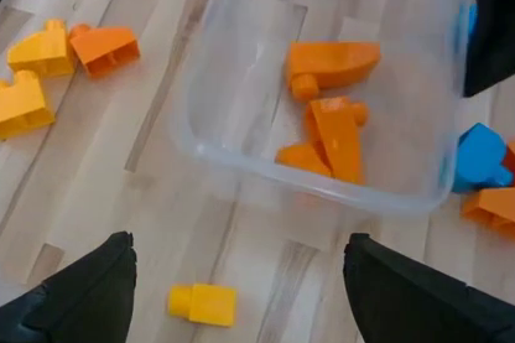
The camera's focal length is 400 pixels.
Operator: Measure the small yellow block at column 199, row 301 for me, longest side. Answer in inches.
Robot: 2.3 inches
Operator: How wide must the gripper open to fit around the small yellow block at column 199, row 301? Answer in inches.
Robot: 1.2 inches
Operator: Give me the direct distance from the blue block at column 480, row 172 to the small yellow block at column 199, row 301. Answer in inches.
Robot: 11.4 inches
